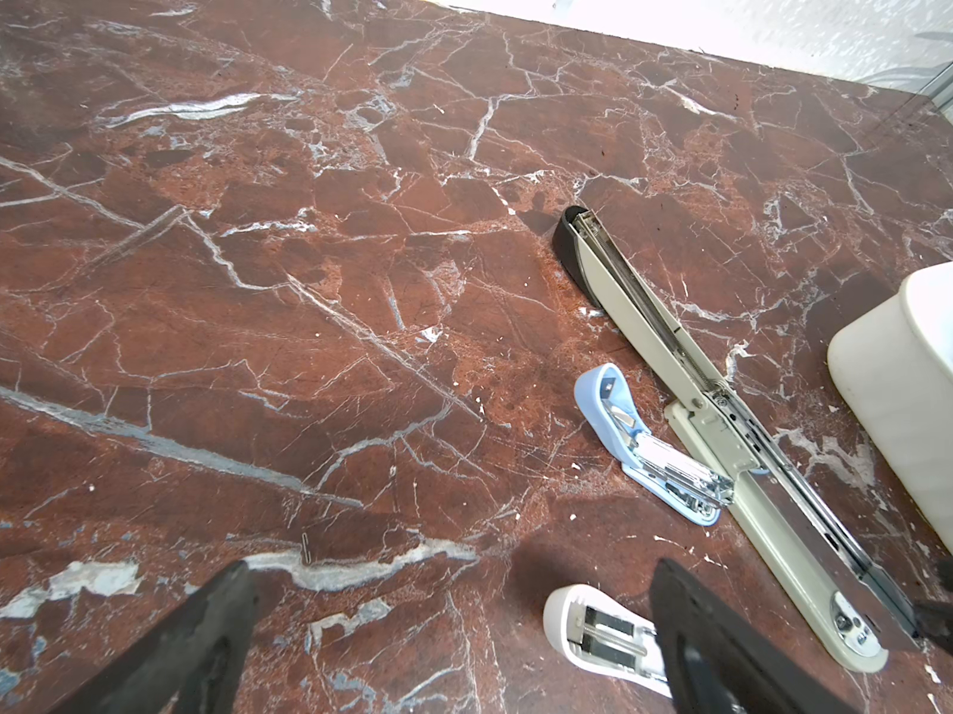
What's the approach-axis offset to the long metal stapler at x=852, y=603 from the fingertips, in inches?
2.5 inches
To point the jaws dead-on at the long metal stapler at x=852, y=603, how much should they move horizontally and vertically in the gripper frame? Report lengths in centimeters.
20.2 centimeters right and 10.6 centimeters down
